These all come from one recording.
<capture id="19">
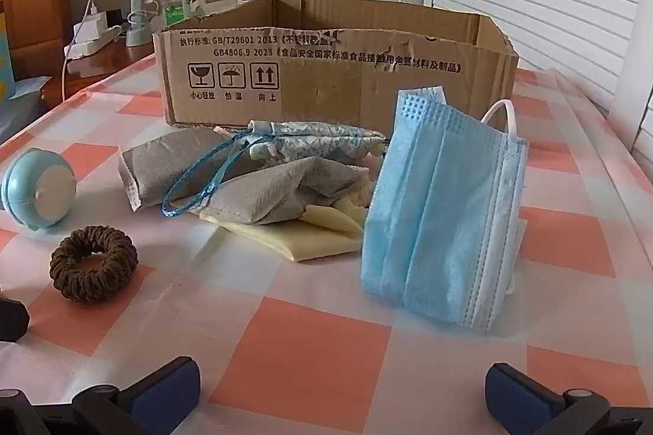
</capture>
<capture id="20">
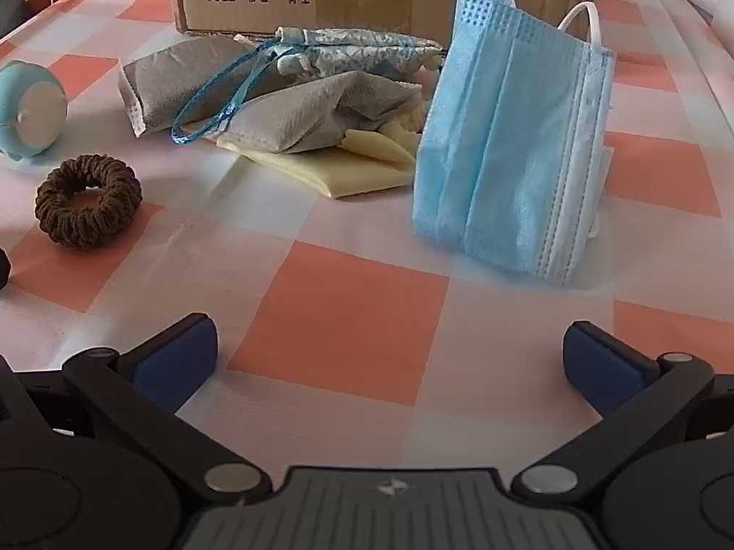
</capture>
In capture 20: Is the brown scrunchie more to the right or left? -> Left.
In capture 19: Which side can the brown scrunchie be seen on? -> Left.
